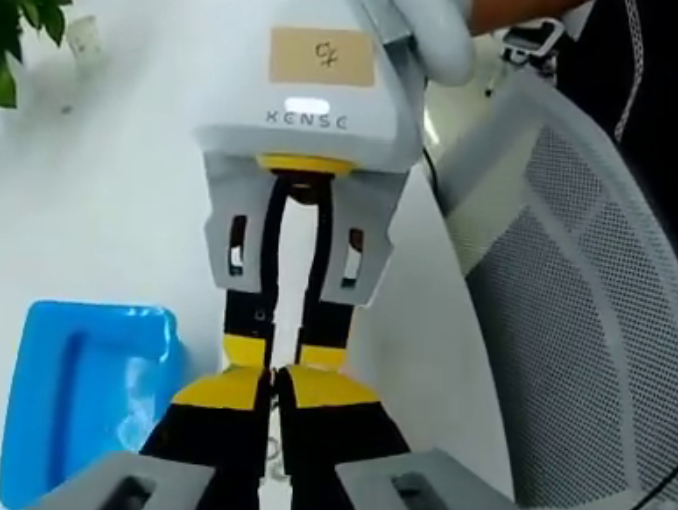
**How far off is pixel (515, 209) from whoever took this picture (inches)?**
13.4 in.

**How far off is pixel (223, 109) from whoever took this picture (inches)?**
3.2 in.

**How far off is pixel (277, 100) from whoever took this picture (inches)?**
3.2 in.

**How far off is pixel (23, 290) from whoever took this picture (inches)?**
10.2 in.

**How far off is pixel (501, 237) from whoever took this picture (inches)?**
14.6 in.

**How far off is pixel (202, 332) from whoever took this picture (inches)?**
10.8 in.

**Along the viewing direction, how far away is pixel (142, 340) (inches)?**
9.8 in.

